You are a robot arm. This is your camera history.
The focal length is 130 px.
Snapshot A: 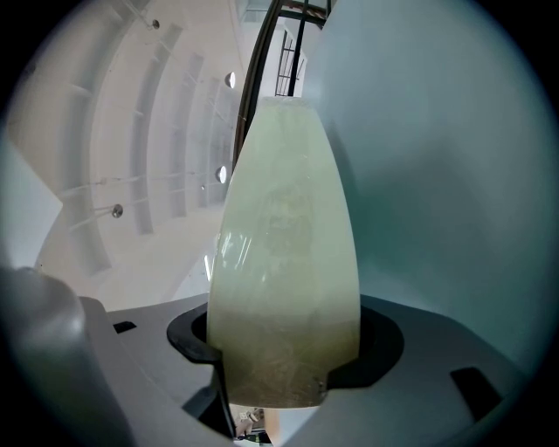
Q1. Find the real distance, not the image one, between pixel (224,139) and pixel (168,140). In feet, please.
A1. Approximately 8.7 ft.

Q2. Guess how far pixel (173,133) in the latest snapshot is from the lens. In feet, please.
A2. Approximately 8.2 ft.

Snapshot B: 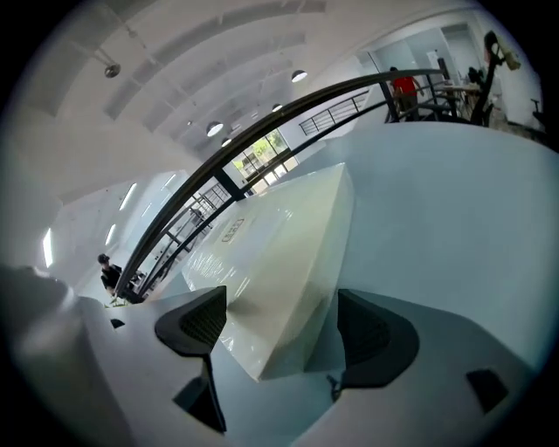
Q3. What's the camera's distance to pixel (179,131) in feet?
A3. Approximately 10.0 ft.

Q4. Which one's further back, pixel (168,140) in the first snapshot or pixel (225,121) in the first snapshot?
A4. Pixel (225,121) in the first snapshot.

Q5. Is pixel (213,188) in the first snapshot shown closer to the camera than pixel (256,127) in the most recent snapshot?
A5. Nope.

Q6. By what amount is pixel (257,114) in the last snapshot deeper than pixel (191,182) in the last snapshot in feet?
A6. Approximately 13.5 ft.

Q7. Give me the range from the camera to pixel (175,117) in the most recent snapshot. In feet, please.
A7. Approximately 8.2 ft.

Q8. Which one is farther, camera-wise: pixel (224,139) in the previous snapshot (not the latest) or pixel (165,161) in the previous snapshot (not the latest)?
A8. Pixel (224,139) in the previous snapshot (not the latest).

